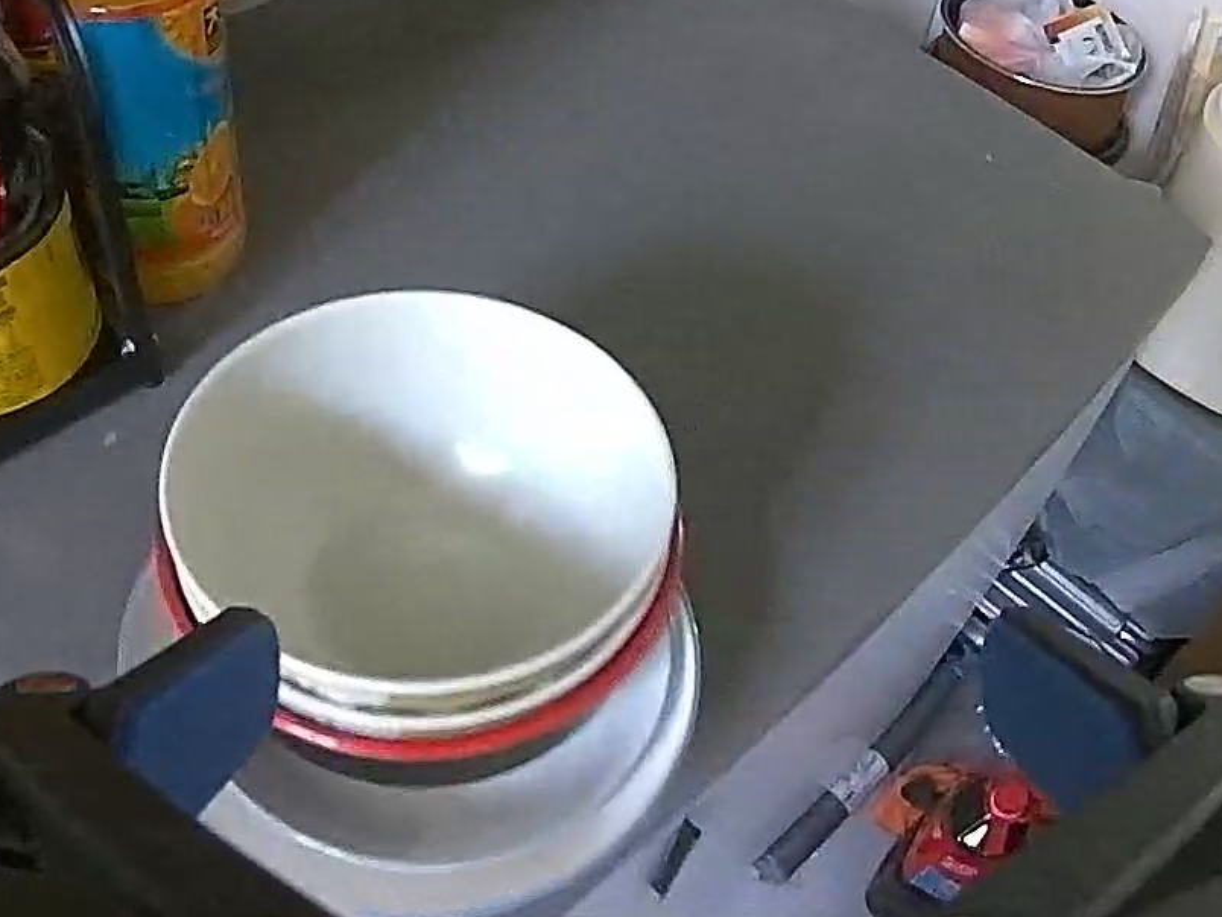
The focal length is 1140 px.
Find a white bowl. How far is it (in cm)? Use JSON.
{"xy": [430, 485], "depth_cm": 39.6}
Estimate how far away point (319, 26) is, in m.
0.69
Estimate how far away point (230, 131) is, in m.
0.50
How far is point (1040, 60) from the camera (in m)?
1.09
